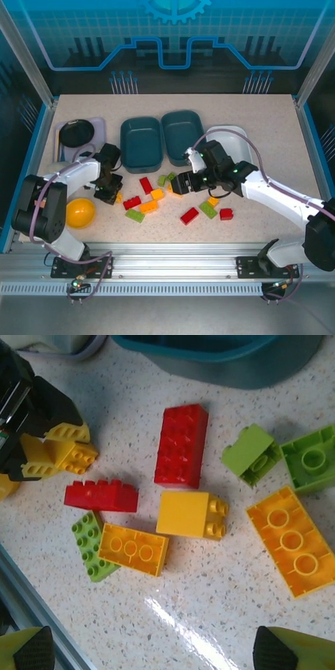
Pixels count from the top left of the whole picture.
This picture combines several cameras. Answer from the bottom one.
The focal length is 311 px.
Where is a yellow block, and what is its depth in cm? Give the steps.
Location: (191, 513)
Edge pixels: (159, 510), (225, 517)
Span in the image = √((225 − 159)² + (517 − 510)²) = 66 px
Physical span ≈ 4.9 cm
Depth = focal length × physical span ÷ span in the image = 311 × 4.9 ÷ 66 = 23.1 cm
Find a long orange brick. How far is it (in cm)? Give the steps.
Location: (295, 540)
Edge pixels: (268, 496), (321, 587)
Span in the image = √((321 − 268)² + (587 − 496)²) = 105 px
Physical span ≈ 6.1 cm
Depth = focal length × physical span ÷ span in the image = 311 × 6.1 ÷ 105 = 18.1 cm
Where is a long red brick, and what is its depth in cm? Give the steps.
Location: (181, 444)
Edge pixels: (175, 486), (187, 404)
Span in the image = √((187 − 175)² + (486 − 404)²) = 83 px
Physical span ≈ 6.4 cm
Depth = focal length × physical span ÷ span in the image = 311 × 6.4 ÷ 83 = 24.0 cm
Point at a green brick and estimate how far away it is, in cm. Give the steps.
Location: (91, 545)
Edge pixels: (82, 516), (106, 577)
Span in the image = √((106 − 82)² + (577 − 516)²) = 66 px
Physical span ≈ 6.5 cm
Depth = focal length × physical span ÷ span in the image = 311 × 6.5 ÷ 66 = 30.6 cm
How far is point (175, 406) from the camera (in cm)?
27.2
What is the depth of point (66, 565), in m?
0.325
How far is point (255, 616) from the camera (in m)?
0.214
